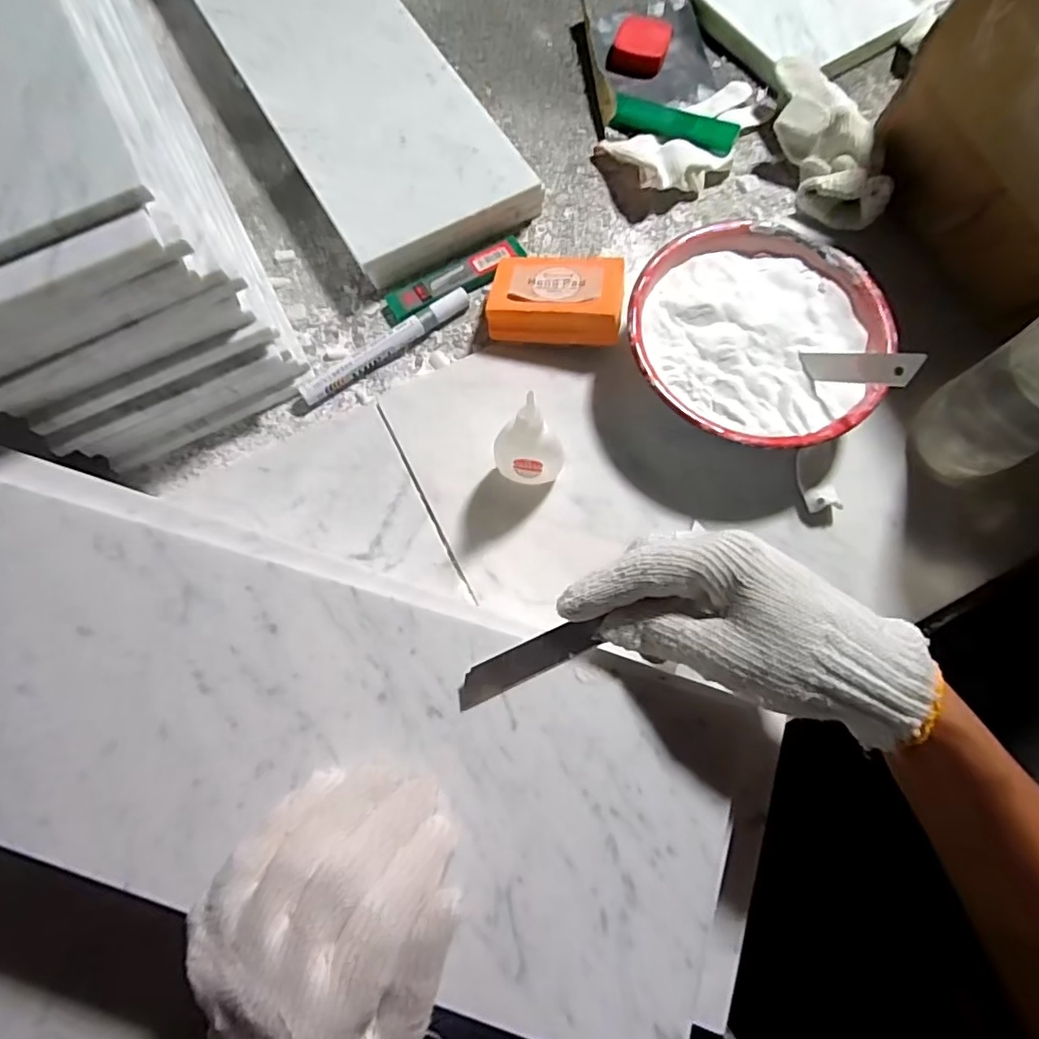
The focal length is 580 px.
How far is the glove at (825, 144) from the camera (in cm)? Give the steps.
Opposite edges: (799, 58), (852, 230)
True size across the line of sight ≈ 14.7 cm
Size in the image = √((852 - 799)² + (230 - 58)²) = 180 px
Distance = focal length × true size / size in the image = 580 × 14.7 / 180 = 47.4 cm
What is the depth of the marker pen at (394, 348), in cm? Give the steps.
Opposite edges: (301, 402), (469, 295)
True size across the line of sight ≈ 15.0 cm
Size in the image = √((469 - 301)² + (402 - 295)²) = 199 px
Distance = focal length × true size / size in the image = 580 × 15.0 / 199 = 43.7 cm
